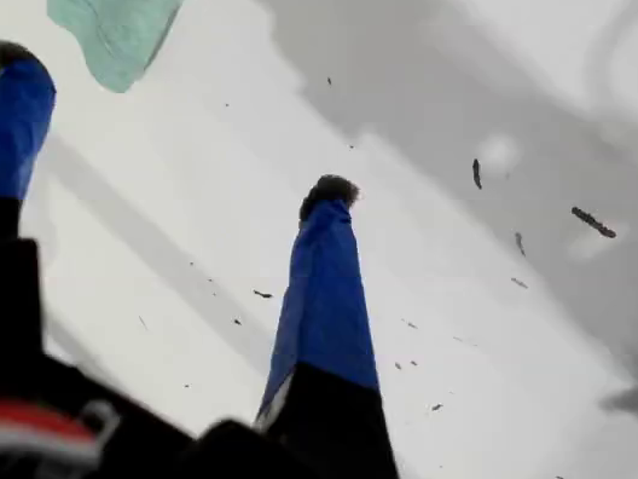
Along the camera's viewing axis, the point at (x=621, y=171) is 0.183 metres out.
The camera's distance to the point at (x=557, y=364) comes out to 0.227 metres.
From the point at (x=568, y=402) to the point at (x=557, y=364) it is 0.018 metres.
Relative to the camera, the point at (x=68, y=336) sits at a depth of 0.422 metres.
